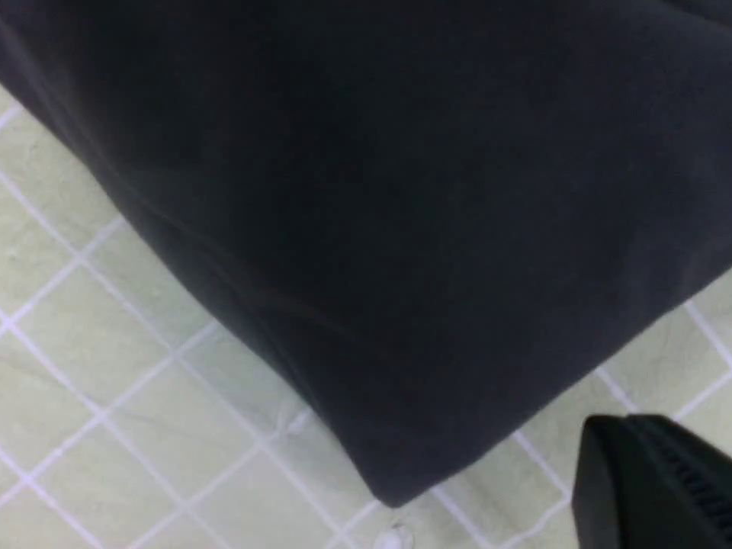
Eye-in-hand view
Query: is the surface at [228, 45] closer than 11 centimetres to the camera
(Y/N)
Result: N
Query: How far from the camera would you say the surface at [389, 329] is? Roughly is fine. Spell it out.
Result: twenty-four centimetres
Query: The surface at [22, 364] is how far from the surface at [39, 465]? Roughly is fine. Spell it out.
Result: four centimetres
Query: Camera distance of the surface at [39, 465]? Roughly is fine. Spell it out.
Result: twenty-seven centimetres
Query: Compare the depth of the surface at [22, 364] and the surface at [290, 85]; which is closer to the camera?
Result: the surface at [290, 85]
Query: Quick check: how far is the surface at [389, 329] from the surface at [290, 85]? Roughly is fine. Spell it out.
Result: nine centimetres
